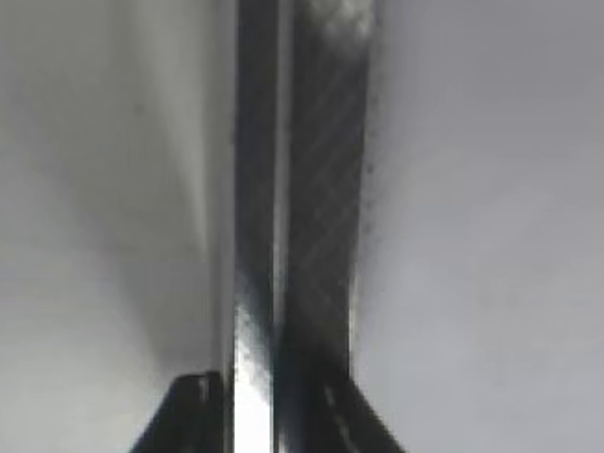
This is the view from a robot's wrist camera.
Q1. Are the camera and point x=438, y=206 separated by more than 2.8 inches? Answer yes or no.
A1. Yes

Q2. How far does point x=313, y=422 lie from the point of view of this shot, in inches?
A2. 4.1 inches

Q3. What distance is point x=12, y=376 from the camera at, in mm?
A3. 126 millimetres

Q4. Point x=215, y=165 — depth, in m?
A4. 0.115 metres

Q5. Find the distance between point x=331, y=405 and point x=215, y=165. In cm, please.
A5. 3.3 centimetres

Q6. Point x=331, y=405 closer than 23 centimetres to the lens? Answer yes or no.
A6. Yes

